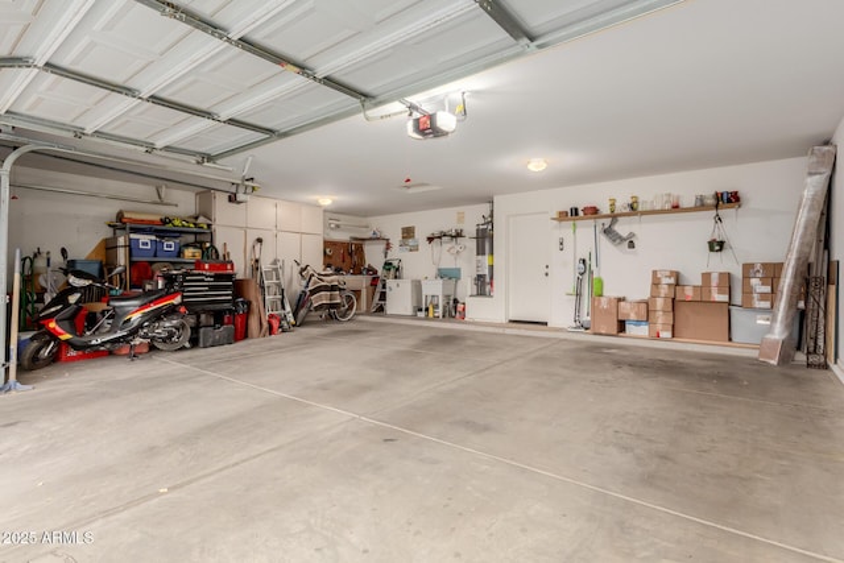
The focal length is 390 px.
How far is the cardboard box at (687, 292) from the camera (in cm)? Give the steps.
Opposite edges: (675, 292), (700, 292)
Actual size ≈ 37.7 cm
Size in pixels = 700 - 675 = 25 px
Distance from the camera = focal length · actual size / size in pixels = 390 · 37.7 / 25 = 588.1 cm
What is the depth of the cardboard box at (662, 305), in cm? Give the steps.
Opposite edges: (648, 304), (673, 304)
Actual size ≈ 37.4 cm
Size in pixels = 673 - 648 = 25 px
Distance from the camera = focal length · actual size / size in pixels = 390 · 37.4 / 25 = 583.4 cm
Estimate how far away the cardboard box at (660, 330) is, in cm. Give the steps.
Opposite edges: (648, 330), (673, 331)
Actual size ≈ 37.2 cm
Size in pixels = √((673 - 648)² + (331 - 330)²) = 25 px
Distance from the camera = focal length · actual size / size in pixels = 390 · 37.2 / 25 = 580.3 cm
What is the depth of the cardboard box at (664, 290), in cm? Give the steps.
Opposite edges: (650, 290), (675, 291)
Actual size ≈ 37.3 cm
Size in pixels = √((675 - 650)² + (291 - 290)²) = 25 px
Distance from the camera = focal length · actual size / size in pixels = 390 · 37.3 / 25 = 581.9 cm
